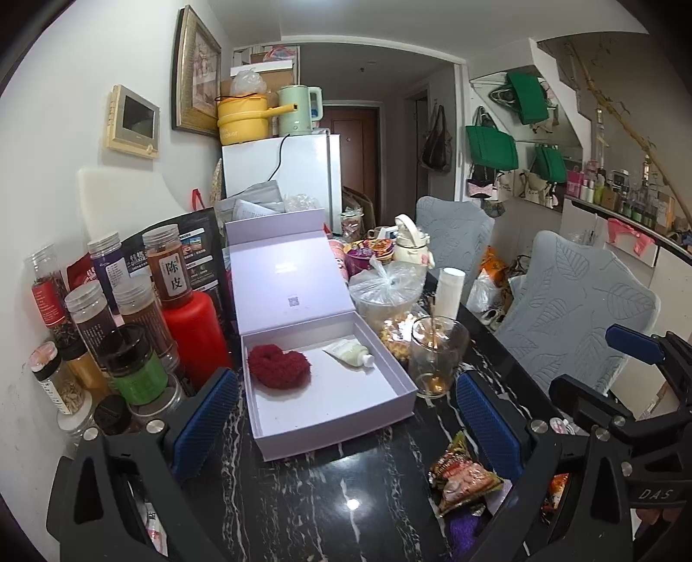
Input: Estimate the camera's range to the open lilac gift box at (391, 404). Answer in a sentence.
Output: It's 32.4 centimetres away.
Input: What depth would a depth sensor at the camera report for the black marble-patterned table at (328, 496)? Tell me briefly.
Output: Looks like 24.9 centimetres.
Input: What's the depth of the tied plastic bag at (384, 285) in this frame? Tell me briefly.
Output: Looks like 51.2 centimetres.
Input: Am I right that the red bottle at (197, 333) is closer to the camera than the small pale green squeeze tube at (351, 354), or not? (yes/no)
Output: Yes
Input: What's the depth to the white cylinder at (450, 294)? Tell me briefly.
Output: Close to 50.0 centimetres.
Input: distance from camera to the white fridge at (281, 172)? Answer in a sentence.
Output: I'd say 101.9 centimetres.
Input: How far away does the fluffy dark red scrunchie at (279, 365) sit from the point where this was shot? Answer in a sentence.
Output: That's 39.4 centimetres.
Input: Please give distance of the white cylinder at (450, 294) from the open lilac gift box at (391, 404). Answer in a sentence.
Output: It's about 27.1 centimetres.
